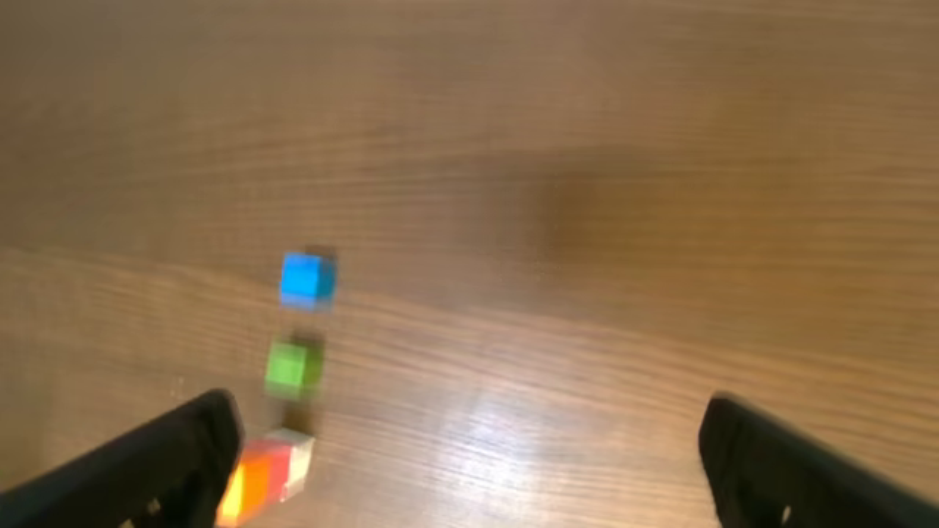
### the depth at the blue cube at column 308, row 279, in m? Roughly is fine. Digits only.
0.33

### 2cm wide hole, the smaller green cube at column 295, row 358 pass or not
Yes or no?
No.

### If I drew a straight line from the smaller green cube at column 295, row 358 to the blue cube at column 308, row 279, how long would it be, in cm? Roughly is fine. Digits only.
6

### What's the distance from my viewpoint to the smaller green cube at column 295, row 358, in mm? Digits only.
335

